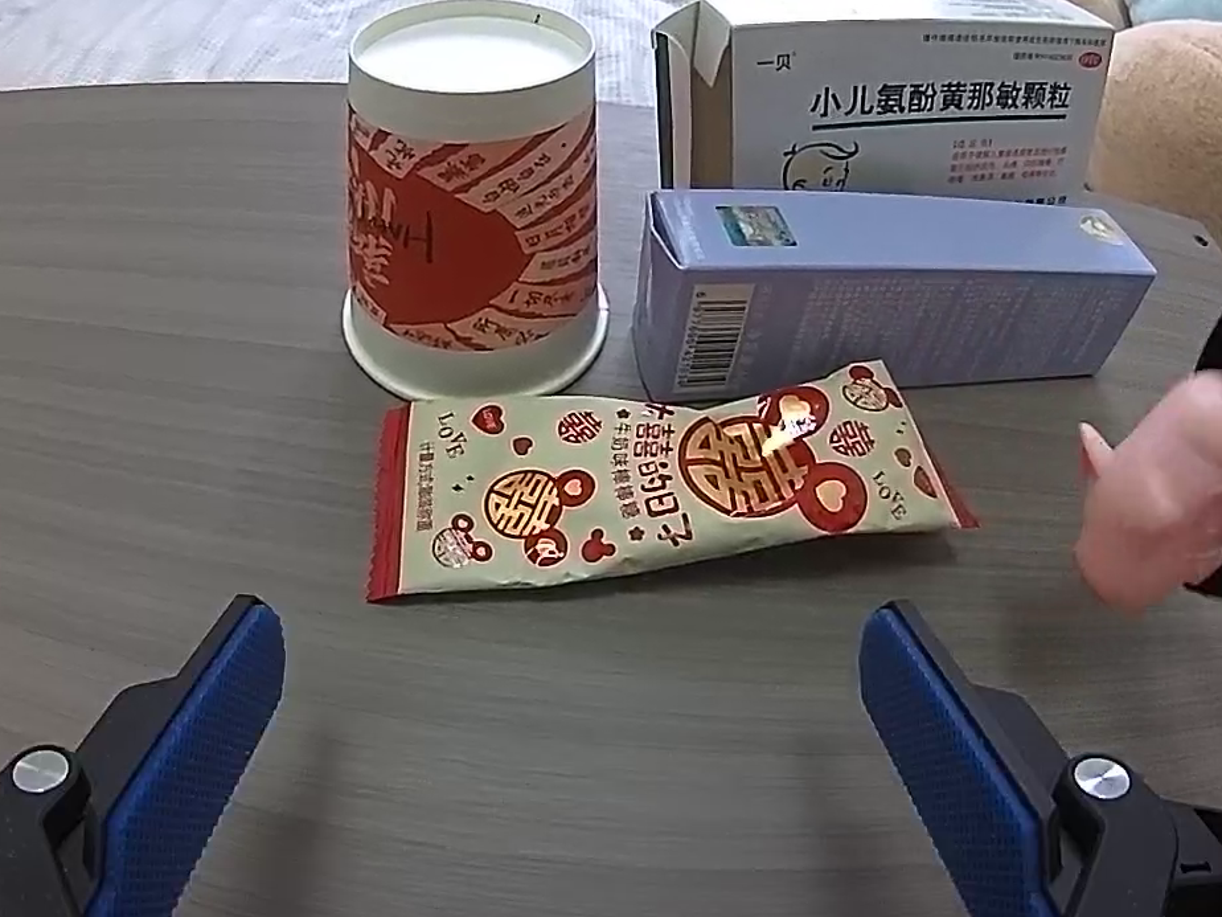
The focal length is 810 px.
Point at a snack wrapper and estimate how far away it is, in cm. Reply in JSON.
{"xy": [509, 491], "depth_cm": 16.9}
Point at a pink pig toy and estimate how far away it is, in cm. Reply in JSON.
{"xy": [1201, 466], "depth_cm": 10.5}
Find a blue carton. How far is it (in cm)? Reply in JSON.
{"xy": [759, 287], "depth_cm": 17.8}
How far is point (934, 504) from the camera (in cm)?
16.3
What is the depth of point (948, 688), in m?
0.089
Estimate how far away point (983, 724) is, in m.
0.080
